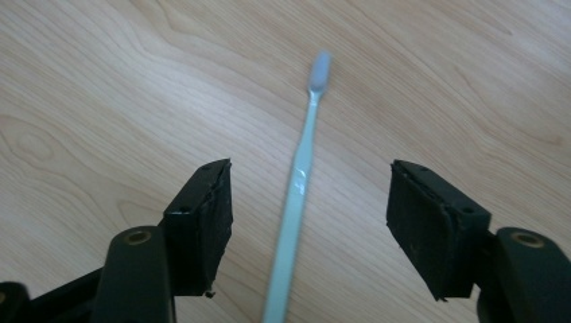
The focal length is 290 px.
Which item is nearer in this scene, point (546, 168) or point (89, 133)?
point (89, 133)

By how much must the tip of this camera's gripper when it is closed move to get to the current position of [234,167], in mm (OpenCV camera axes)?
(-42, -2, 84)

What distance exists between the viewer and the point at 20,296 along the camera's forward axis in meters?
0.06

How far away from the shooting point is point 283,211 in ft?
0.63

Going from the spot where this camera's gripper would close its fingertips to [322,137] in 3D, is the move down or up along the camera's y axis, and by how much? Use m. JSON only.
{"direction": "up", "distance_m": 0.023}

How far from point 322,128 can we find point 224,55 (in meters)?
0.09

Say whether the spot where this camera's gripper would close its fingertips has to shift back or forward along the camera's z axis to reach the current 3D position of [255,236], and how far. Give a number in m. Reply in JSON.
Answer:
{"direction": "forward", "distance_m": 0.076}

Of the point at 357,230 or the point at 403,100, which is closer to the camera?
the point at 357,230

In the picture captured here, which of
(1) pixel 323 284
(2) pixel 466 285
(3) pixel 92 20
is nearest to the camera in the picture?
(2) pixel 466 285

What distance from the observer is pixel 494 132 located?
22.2 cm

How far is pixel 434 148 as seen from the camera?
0.21 m

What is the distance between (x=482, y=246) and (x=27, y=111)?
25.4 centimetres

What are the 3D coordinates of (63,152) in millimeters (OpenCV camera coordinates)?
(-143, -6, 187)

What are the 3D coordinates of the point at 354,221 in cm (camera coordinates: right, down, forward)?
(4.7, 4.1, 19.7)

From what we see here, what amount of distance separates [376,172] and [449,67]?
10.7 cm

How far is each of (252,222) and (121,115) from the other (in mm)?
114

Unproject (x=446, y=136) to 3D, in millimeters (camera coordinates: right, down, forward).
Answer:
(120, -18, 217)

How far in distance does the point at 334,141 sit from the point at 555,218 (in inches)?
6.80

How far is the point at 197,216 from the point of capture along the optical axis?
7.0 centimetres

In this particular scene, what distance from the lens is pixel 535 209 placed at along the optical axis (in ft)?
0.70

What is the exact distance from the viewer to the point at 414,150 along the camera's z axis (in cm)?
21.2

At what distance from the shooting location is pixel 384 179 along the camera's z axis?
20.5 centimetres

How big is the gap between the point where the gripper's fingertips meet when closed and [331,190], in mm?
91

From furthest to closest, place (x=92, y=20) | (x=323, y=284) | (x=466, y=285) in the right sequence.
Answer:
(x=92, y=20)
(x=323, y=284)
(x=466, y=285)

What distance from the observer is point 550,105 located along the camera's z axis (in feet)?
0.76

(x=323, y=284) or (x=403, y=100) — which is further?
(x=403, y=100)

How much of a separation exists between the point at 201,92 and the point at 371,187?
13.6 centimetres
